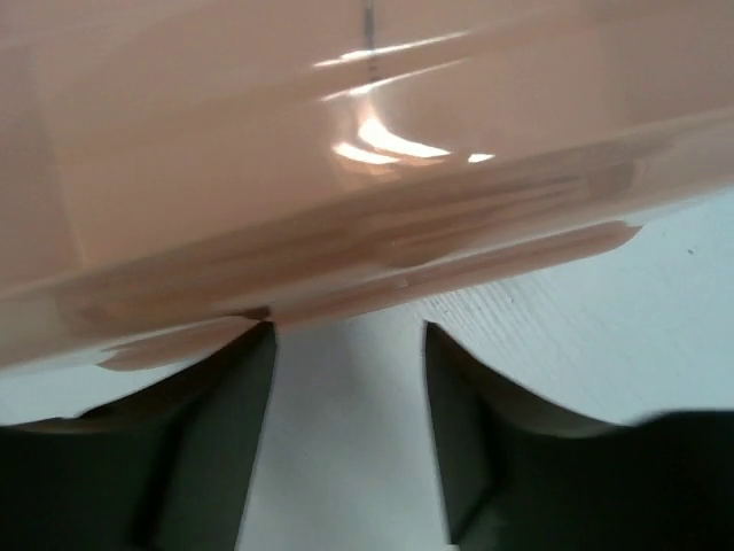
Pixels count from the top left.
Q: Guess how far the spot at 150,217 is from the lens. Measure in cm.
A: Approx. 27.1 centimeters
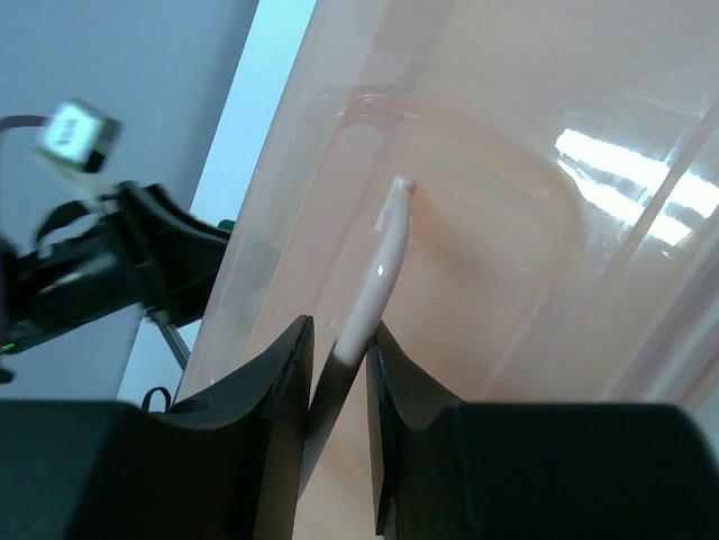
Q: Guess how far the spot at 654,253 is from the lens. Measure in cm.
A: Approx. 16.2 centimeters
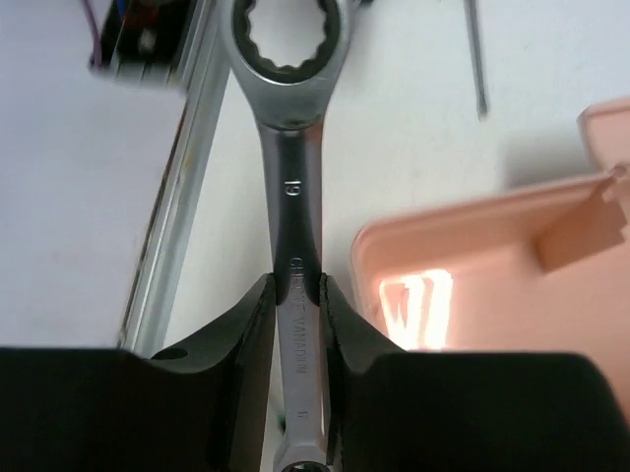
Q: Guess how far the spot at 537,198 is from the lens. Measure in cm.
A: Approx. 24.6 centimeters
